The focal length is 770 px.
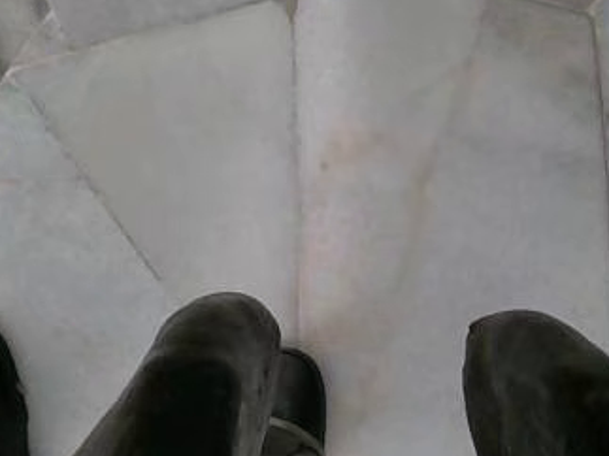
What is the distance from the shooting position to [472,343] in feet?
0.330

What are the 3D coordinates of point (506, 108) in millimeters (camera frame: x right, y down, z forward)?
(166, -97, 632)

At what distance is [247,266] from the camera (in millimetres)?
645

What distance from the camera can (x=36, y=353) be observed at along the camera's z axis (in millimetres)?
660

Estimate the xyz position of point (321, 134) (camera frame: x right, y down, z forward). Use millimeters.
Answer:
(14, -76, 639)

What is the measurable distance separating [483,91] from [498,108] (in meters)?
0.019

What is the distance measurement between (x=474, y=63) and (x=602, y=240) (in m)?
0.180

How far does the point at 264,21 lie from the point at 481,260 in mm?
266

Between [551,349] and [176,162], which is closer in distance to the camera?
[551,349]

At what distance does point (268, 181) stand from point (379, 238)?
0.343 feet

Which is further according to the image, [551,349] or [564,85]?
[564,85]

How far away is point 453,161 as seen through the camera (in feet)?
2.079

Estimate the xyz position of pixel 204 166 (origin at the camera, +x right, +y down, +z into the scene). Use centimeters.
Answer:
(-8.4, -5.0, 64.7)

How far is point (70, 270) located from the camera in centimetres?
65.7

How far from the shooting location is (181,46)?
64.4 centimetres

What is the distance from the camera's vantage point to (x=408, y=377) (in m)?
0.629

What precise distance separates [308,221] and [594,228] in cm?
23.7

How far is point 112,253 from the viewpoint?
654 mm

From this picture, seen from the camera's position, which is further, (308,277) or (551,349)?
(308,277)

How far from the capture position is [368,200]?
0.638m

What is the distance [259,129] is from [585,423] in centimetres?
58.5
